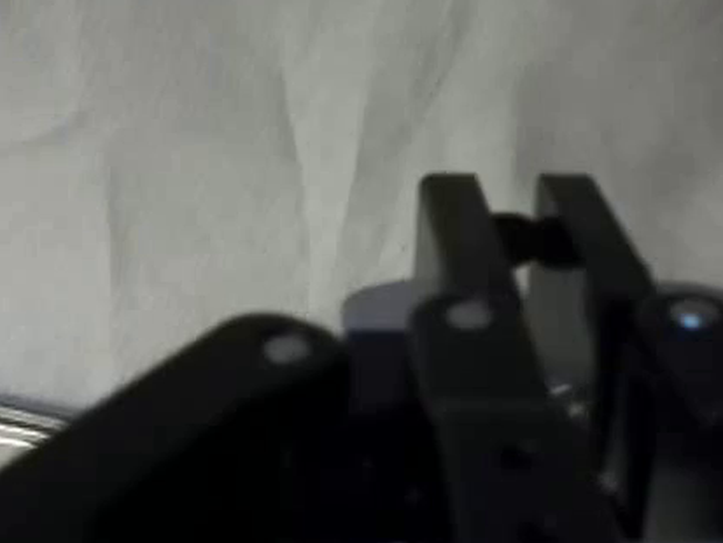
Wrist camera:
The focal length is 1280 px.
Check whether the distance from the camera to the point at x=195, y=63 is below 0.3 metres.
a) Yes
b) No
a) Yes
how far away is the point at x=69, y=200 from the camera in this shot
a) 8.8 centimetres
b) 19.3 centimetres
b) 19.3 centimetres
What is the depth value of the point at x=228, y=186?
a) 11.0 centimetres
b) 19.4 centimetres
b) 19.4 centimetres
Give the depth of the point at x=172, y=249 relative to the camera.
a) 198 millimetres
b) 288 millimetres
a) 198 millimetres
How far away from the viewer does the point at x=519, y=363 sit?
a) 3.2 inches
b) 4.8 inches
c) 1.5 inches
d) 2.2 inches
b) 4.8 inches
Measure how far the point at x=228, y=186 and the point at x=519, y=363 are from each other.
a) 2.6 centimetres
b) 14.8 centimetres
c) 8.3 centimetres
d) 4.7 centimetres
c) 8.3 centimetres
